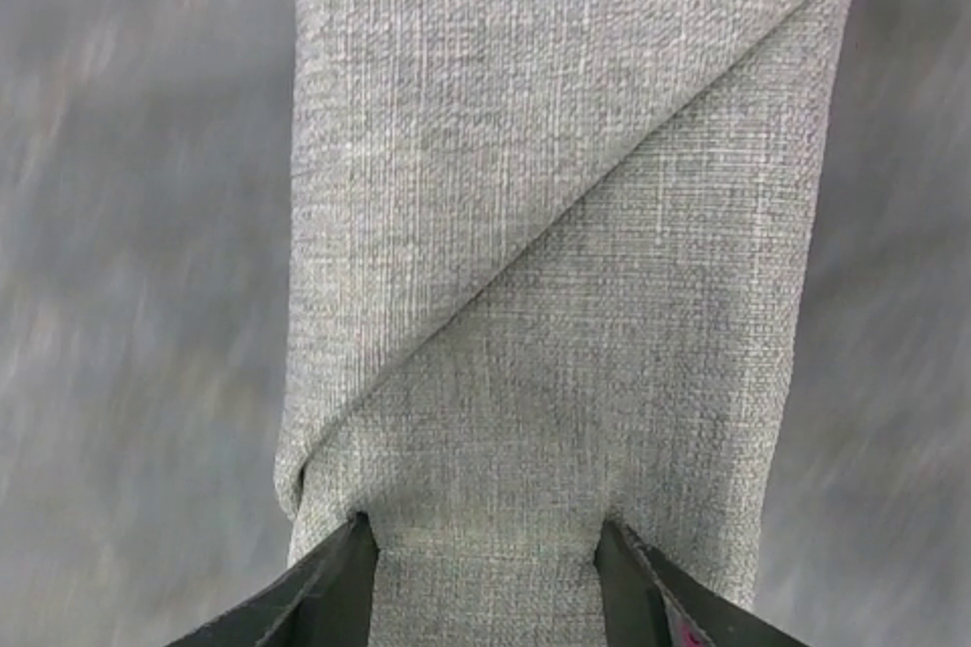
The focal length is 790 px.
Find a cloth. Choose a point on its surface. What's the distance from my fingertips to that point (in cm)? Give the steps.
Where the fingertips would meet: pixel (485, 543), depth ≈ 14.9 cm
Cloth: pixel (561, 146), depth ≈ 13.1 cm
Forward = object depth - fingertip depth = 13.1 - 14.9 = -1.8 cm
Right of the fingertips ≈ 1.3 cm
Down from the fingertips ≈ -6.8 cm
Distance = sqrt(forward^2 + right^2 + down^2) = sqrt((-1.8)^2 + 1.3^2 + (-6.8)^2) = 7.2 cm
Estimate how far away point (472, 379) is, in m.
0.141
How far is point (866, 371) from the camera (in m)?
0.148
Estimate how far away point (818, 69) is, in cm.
12.9
